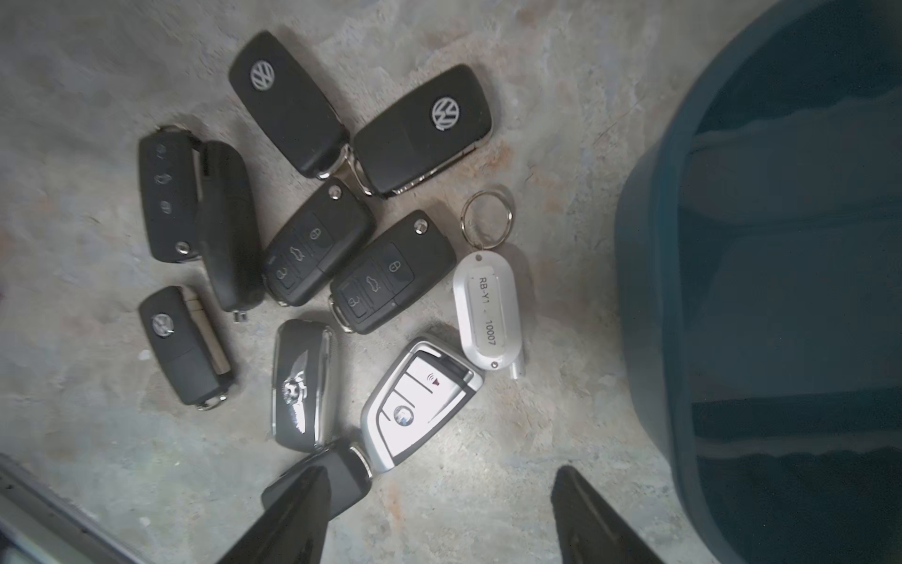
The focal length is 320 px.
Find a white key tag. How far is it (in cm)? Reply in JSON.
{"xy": [485, 313], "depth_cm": 15.4}
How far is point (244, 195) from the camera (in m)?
0.170
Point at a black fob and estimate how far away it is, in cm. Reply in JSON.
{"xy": [341, 475], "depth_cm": 17.6}
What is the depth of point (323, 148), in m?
0.159
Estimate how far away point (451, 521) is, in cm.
18.3
